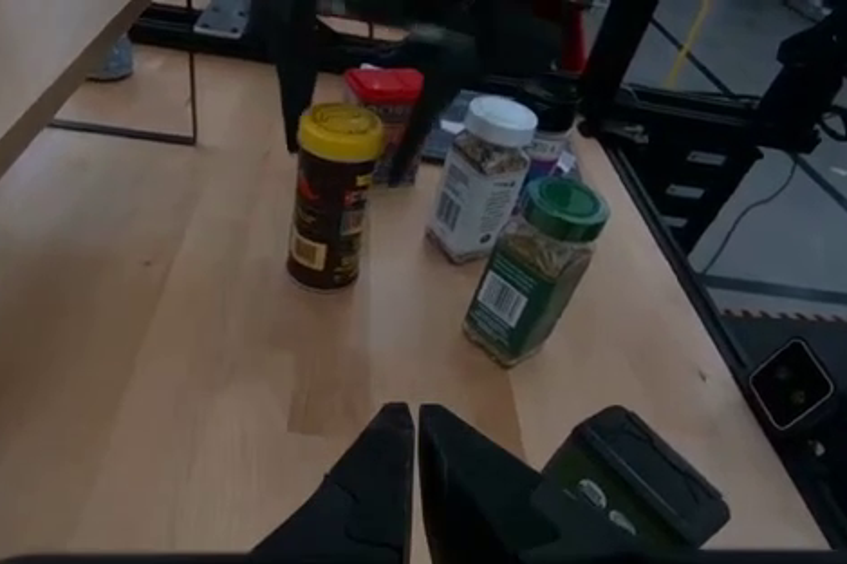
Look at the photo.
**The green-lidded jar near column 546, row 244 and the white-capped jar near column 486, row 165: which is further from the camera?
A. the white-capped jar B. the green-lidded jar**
A

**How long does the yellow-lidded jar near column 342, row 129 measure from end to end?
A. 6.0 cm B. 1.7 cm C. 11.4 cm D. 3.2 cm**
C

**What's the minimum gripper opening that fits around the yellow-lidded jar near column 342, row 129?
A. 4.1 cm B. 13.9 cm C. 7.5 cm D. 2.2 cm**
A

